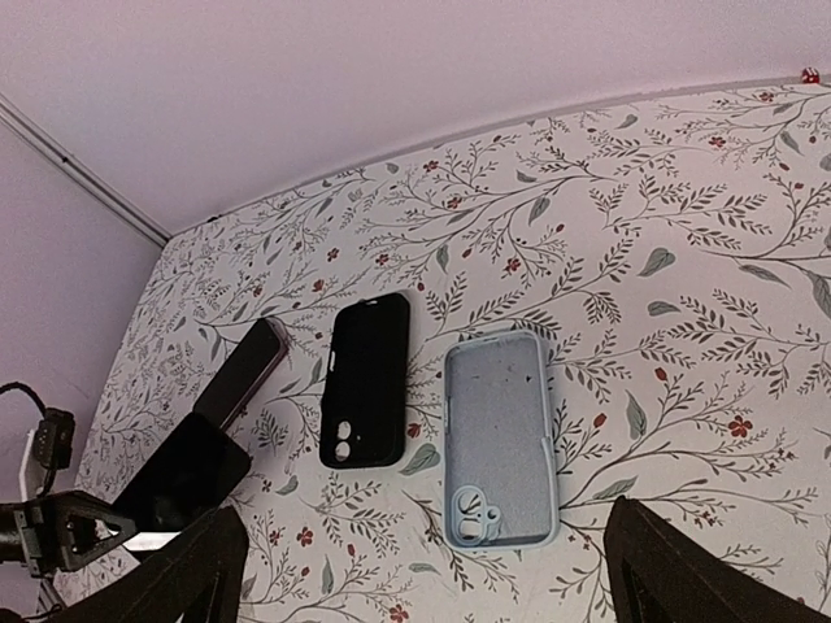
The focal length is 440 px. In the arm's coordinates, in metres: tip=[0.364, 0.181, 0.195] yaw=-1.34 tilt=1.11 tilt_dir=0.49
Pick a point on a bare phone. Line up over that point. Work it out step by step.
Bare phone: pixel (365, 395)
Going straight down, the gripper lands at: (568, 548)
Offset right in the image ≈ -0.144 m
Offset up in the image ≈ 0.135 m
Image right, in the arm's axes = (cos(yaw), sin(yaw)) = (cos(-1.34), sin(-1.34)) = (0.229, -0.973)
Image up, in the arm's axes = (-sin(yaw), cos(yaw)) = (0.973, 0.229)
Move = offset right × image right + offset up × image up = -0.144 × (0.229, -0.973) + 0.135 × (0.973, 0.229) = (0.098, 0.171) m
Target = tip + move = (0.364, 0.181) + (0.098, 0.171) = (0.462, 0.352) m
Distance to move = √(0.098² + 0.171²) = 0.197 m
Already lined up (within 0.02 m)? 0.197 ≥ 0.02, so no
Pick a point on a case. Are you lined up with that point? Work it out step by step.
Case: pixel (500, 474)
Going straight down, the gripper lands at: (568, 548)
Offset right in the image ≈ -0.038 m
Offset up in the image ≈ 0.055 m
Image right, in the arm's axes = (cos(yaw), sin(yaw)) = (cos(-1.34), sin(-1.34)) = (0.229, -0.973)
Image up, in the arm's axes = (-sin(yaw), cos(yaw)) = (0.973, 0.229)
Move = offset right × image right + offset up × image up = -0.038 × (0.229, -0.973) + 0.055 × (0.973, 0.229) = (0.045, 0.050) m
Target = tip + move = (0.364, 0.181) + (0.045, 0.050) = (0.409, 0.231) m
Distance to move = √(0.045² + 0.050²) = 0.067 m
Lined up (within 0.02 m)? 0.067 ≥ 0.02, so no
